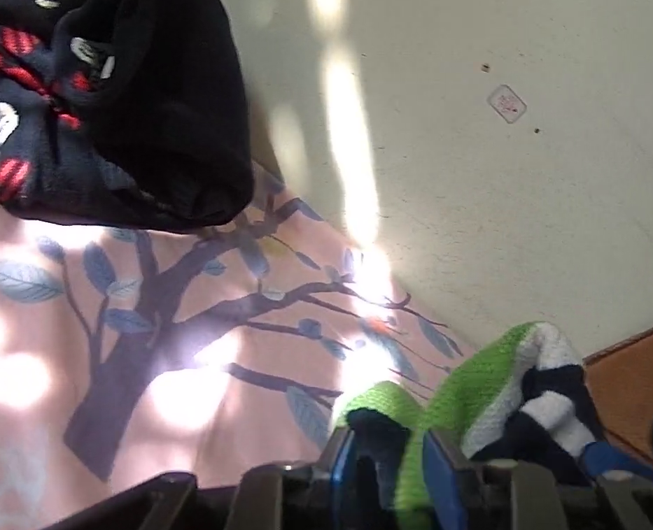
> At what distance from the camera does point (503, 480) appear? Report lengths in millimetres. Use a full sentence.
The z-distance from the camera to point (503, 480) is 91mm.
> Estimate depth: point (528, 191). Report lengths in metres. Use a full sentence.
From the lens, point (528, 191) is about 0.466m away.
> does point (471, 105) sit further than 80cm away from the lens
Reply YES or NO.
NO.
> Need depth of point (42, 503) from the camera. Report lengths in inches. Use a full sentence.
Point (42, 503) sits 5.6in from the camera.
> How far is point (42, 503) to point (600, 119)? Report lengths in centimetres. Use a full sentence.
Point (42, 503) and point (600, 119) sit about 49.9cm from each other.
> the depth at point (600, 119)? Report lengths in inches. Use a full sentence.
Point (600, 119) lies at roughly 16.8in from the camera.
